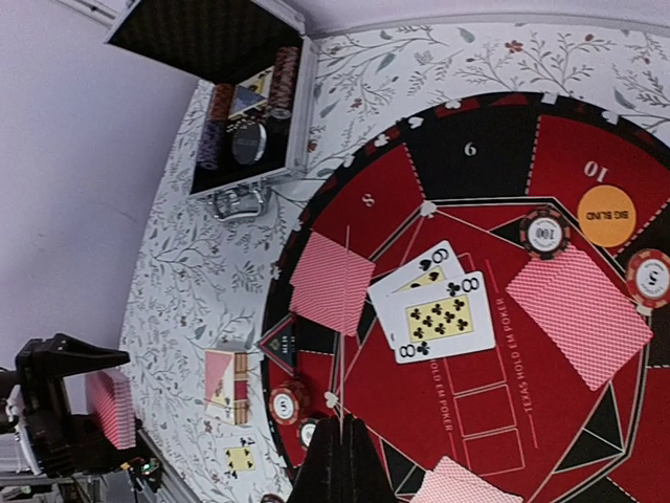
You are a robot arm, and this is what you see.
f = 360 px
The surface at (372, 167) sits 35.5 centimetres from the camera.
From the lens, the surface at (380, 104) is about 36.7 centimetres away.
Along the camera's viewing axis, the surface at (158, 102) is 64.3 centimetres out.
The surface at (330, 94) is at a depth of 41.4 centimetres.
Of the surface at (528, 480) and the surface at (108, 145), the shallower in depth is the surface at (528, 480).
